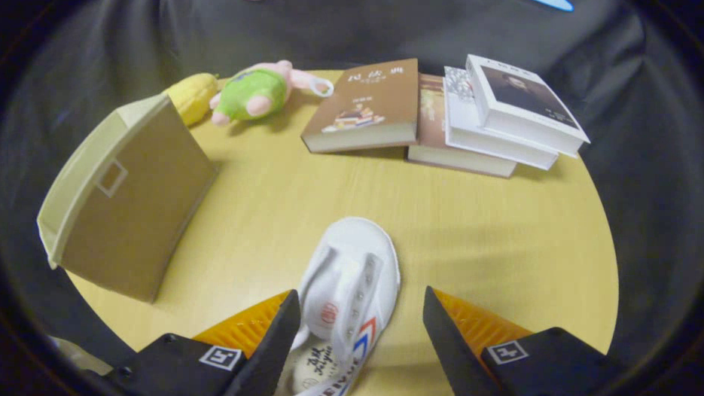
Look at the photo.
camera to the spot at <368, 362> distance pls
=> The spot at <368, 362> is at a depth of 19.2 cm.
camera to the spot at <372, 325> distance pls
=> The spot at <372, 325> is at a depth of 18.8 cm.
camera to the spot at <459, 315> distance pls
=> The spot at <459, 315> is at a depth of 10.6 cm.
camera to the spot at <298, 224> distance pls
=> The spot at <298, 224> is at a depth of 30.2 cm.
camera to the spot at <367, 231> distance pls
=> The spot at <367, 231> is at a depth of 23.1 cm.
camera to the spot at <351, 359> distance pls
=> The spot at <351, 359> is at a depth of 16.5 cm.
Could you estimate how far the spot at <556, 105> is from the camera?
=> Along the camera's viewing axis, the spot at <556, 105> is 26.1 cm out.
